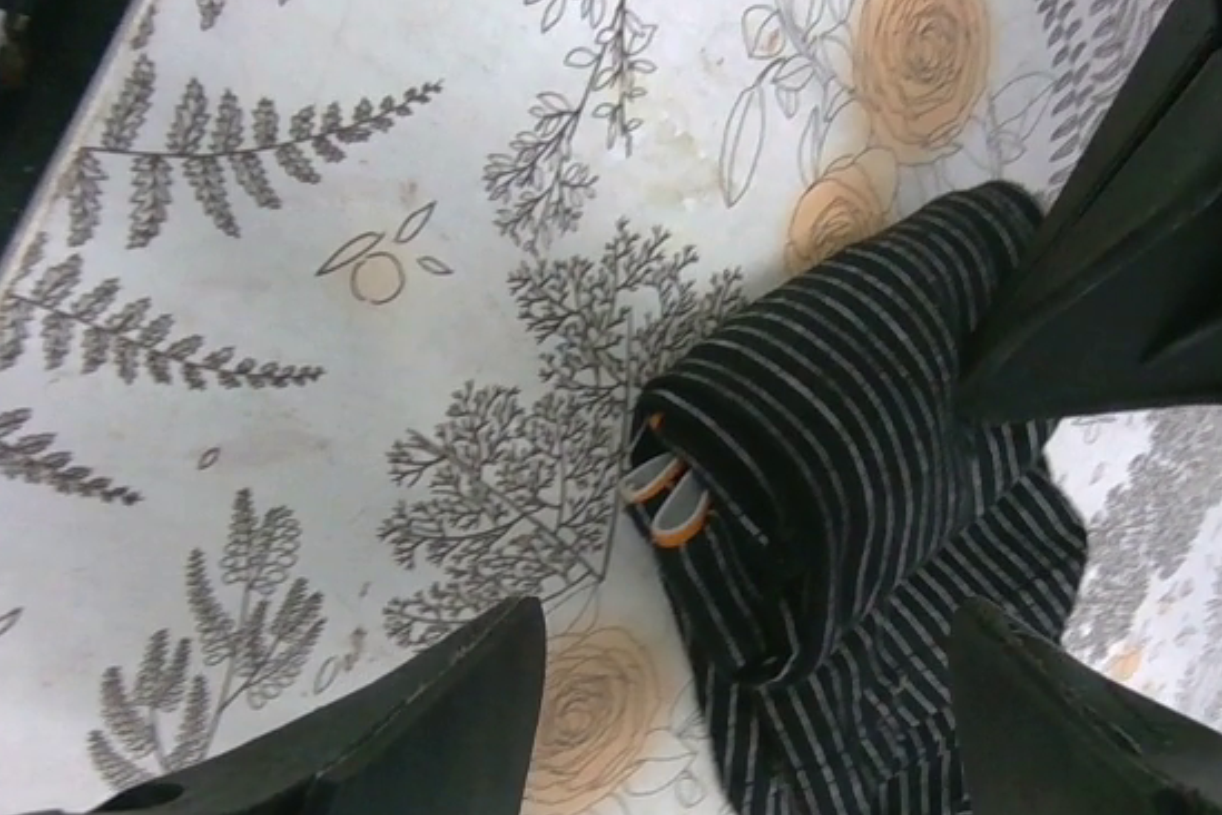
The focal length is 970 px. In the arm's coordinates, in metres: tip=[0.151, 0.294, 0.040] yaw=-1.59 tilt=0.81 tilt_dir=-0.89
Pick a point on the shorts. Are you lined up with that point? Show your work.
Shorts: at (838, 524)
Where the gripper would land if it went straight down: (631, 524)
Gap right in the image ≈ 0.023 m
Gap up in the image ≈ 0.003 m
Image right, in the arm's axes = (cos(yaw), sin(yaw)) = (cos(-1.59), sin(-1.59)) = (-0.019, -1.000)
Image up, in the arm's axes = (-sin(yaw), cos(yaw)) = (1.000, -0.019)
Move = gap right × image right + gap up × image up = 0.023 × (-0.019, -1.000) + 0.003 × (1.000, -0.019) = (0.003, -0.023) m
New position = tip + move = (0.151, 0.294) + (0.003, -0.023) = (0.154, 0.271) m
Length of the move = √(0.003² + (-0.023)²) = 0.023 m
Lined up (within 0.02 m)? 0.023 ≥ 0.02, so no
